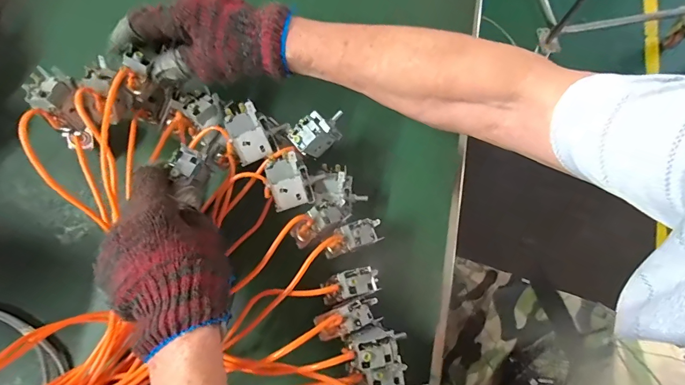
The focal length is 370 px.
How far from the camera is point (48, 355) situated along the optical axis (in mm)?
360

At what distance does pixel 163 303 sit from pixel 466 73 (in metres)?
0.288

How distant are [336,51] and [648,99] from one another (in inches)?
8.94

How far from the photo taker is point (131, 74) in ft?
1.125

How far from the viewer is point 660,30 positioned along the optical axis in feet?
4.115

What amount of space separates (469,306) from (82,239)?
0.447m

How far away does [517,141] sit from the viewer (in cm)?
31.6

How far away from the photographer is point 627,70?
50.21 inches

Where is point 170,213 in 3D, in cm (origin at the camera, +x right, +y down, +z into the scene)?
(-13.1, 1.6, 28.4)

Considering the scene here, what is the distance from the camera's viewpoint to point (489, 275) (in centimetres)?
49.6

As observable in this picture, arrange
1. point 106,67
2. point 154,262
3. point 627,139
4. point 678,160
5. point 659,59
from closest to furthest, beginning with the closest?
1. point 678,160
2. point 627,139
3. point 154,262
4. point 106,67
5. point 659,59

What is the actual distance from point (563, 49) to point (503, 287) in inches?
42.41

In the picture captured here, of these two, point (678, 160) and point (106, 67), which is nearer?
point (678, 160)

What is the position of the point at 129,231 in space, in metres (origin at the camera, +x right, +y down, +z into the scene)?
(-0.153, 0.028, 0.269)

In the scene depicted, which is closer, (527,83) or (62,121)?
(527,83)

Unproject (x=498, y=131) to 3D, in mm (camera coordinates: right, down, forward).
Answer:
(134, -52, 321)

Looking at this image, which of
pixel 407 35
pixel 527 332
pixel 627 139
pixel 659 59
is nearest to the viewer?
pixel 627 139

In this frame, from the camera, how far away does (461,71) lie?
11.89 inches

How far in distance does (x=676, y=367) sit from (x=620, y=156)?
0.121 meters

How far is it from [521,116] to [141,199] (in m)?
0.304

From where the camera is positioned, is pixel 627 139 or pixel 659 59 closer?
pixel 627 139

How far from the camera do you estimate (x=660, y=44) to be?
4.254 feet

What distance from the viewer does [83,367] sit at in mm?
342
